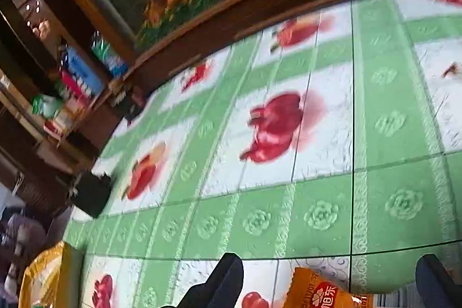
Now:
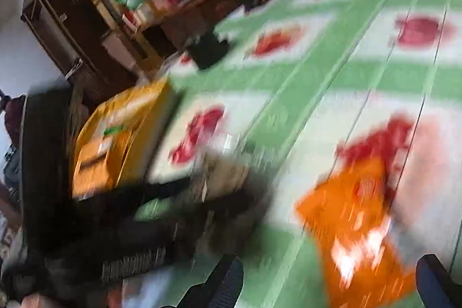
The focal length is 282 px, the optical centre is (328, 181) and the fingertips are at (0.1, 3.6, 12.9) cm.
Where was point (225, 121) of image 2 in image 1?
[115, 298]
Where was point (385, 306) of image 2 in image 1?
out of view
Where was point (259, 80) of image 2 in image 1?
[132, 239]
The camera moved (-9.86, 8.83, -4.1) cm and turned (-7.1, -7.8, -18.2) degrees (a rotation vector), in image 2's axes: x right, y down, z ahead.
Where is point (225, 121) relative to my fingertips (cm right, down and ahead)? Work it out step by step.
In image 1: (115, 298)
Lens distortion: too large to triangulate
Estimated depth ≈ 29.1 cm
Right of the camera ≈ -11.3 cm
Down from the camera ≈ -6.7 cm
Offset = (right, down, depth) - fingertips = (-11.3, -6.7, 29.1) - (0.1, 3.6, 12.9) = (-11.4, -10.3, 16.2) cm
Would the fingertips close on that exact spot? no
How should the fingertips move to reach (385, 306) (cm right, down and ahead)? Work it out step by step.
In image 1: out of view, so can't triangulate
Estimated depth ≈ 14.3 cm
Right of the camera ≈ 3.2 cm
Down from the camera ≈ 6.9 cm
Offset = (right, down, depth) - fingertips = (3.2, 6.9, 14.3) - (0.1, 3.6, 12.9) = (3.1, 3.3, 1.4) cm
Would the fingertips close on that exact spot? no
